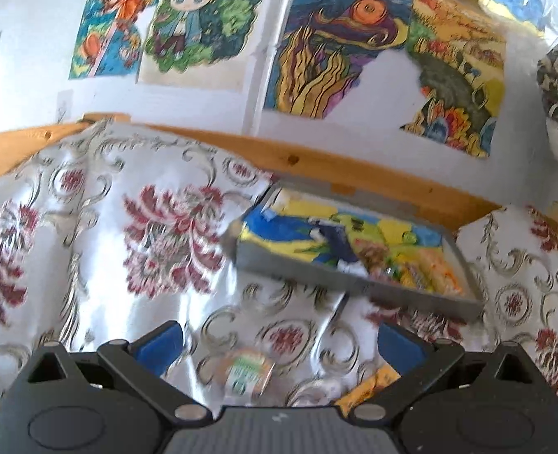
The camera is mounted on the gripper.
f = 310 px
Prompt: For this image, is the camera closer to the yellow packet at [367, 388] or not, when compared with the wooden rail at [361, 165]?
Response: Yep.

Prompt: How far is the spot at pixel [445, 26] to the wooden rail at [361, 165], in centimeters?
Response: Around 41.3 cm.

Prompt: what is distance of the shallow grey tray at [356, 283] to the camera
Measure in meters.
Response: Around 0.364 m.

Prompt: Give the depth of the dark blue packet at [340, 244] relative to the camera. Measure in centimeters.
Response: Around 46.5 cm.

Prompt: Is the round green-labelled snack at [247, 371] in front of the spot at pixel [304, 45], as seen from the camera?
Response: Yep.

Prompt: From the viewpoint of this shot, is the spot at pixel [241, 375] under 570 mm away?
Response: Yep.

